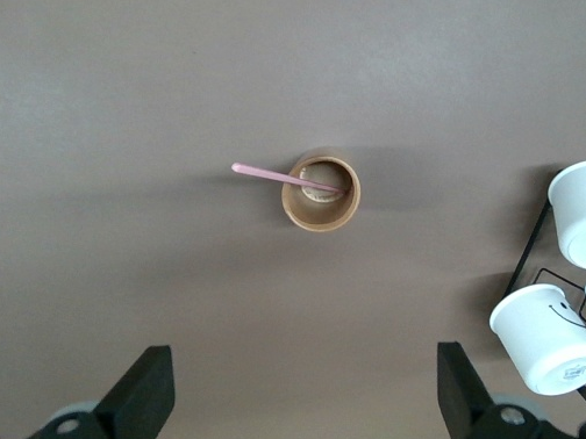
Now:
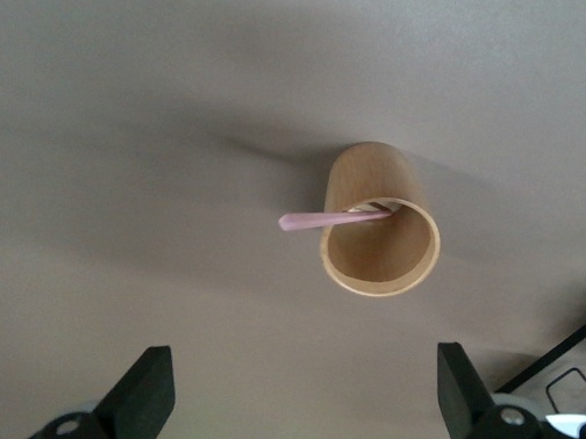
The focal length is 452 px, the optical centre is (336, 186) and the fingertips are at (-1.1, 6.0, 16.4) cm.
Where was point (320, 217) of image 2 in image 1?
[270, 174]
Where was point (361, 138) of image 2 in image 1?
[307, 148]
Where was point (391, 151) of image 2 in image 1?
[328, 147]
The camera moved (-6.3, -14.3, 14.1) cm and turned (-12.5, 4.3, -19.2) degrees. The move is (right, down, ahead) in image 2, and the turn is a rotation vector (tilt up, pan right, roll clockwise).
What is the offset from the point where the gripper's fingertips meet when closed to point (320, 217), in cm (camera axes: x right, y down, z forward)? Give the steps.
Same point in image 1: (270, 174)
Lens distortion: small
Corrected for the turn = (270, 174) rotated by (12.5, -4.3, 19.2) degrees = (257, 46)
Parallax in y = 46 - 217 = -171 px
Pixels from centre = 46 - 186 = -140 px
Depth = (focal length * move down - pixels from centre * move ahead) / parallax = (452 * (-14.3) - (-140) * 14.1) / (-171) = (-6463.6 - (-1974)) / (-171) = -4489.6 / (-171) = 26.3 cm
Right of the camera = (x - centre x) * depth / focal length = (320 - 336) * 26.3 / 452 = -0.9 cm
Down from the camera = (y - centre y) * depth / focal length = (217 - 186) * 26.3 / 452 = 1.8 cm
From the fingertips = (right, down, depth) - fingertips = (-0.9, 1.8, 26.3) - (-1.1, 6.0, 16.4) = (0.2, -4.2, 9.9) cm
Between the fingers? no
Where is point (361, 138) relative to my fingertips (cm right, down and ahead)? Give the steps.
Same point in image 1: (307, 148)
Lens distortion: small
Corrected for the turn = (307, 148) rotated by (12.5, -4.3, 19.2) degrees = (303, 33)
Parallax in y = 33 - 138 = -105 px
Pixels from centre = 33 - 186 = -153 px
Depth = (focal length * move down - pixels from centre * move ahead) / parallax = (452 * (-14.3) - (-153) * 14.1) / (-105) = (-6463.6 - (-2157.3)) / (-105) = -4306.3 / (-105) = 41.0 cm
Right of the camera = (x - centre x) * depth / focal length = (361 - 336) * 41.0 / 452 = 2.3 cm
Down from the camera = (y - centre y) * depth / focal length = (138 - 186) * 41.0 / 452 = -4.4 cm
From the fingertips = (right, down, depth) - fingertips = (2.3, -4.4, 41.0) - (-1.1, 6.0, 16.4) = (3.4, -10.4, 24.6) cm
Between the fingers? no
